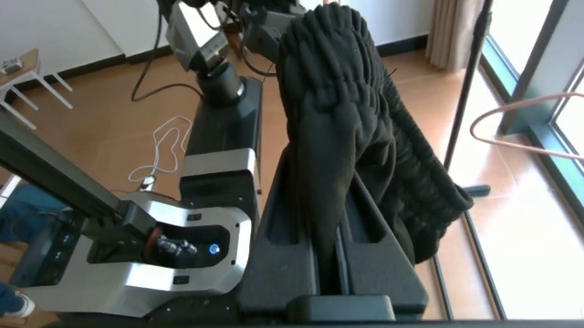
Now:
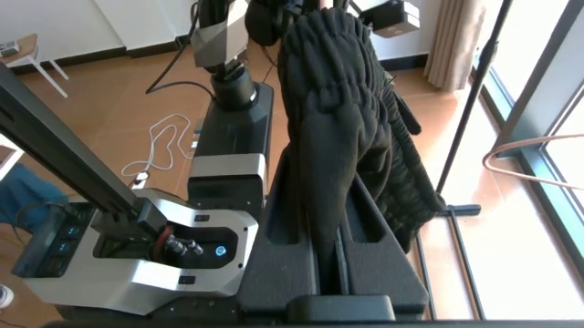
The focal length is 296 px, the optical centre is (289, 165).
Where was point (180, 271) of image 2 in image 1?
[173, 271]
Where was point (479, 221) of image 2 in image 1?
[489, 203]
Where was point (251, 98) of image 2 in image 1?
[238, 93]
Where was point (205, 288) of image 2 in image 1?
[200, 287]
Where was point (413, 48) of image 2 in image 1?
[412, 30]
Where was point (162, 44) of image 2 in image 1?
[159, 48]
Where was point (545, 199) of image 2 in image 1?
[557, 175]
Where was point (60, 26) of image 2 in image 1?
[60, 39]
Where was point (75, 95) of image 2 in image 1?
[79, 105]
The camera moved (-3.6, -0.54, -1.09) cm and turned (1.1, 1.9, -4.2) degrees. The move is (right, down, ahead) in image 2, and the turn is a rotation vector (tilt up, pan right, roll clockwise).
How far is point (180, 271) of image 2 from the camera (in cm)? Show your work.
Match in image 1: (173, 271)
Lens distortion: small
Without the rotation = (173, 271) rotated by (-1.1, -1.9, 4.2) degrees = (153, 270)
Parallax in x = 153 - 180 = -27 px
Pixels from centre = 153 - 289 = -136 px
Depth = (focal length * move right - pixels from centre * move ahead) / parallax = (296 * (-3.6) - (-136) * (-1.09)) / (-27) = (-1065.6 - 148.24) / (-27) = -1213.84 / (-27) = 45.0 cm
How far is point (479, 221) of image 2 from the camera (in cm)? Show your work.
Match in image 1: (489, 203)
Lens distortion: small
Without the rotation = (489, 203) rotated by (-1.1, -1.9, 4.2) degrees = (472, 222)
Parallax in x = 472 - 479 = -7 px, too small to triangulate
Depth by eye ≈ 127.2 cm
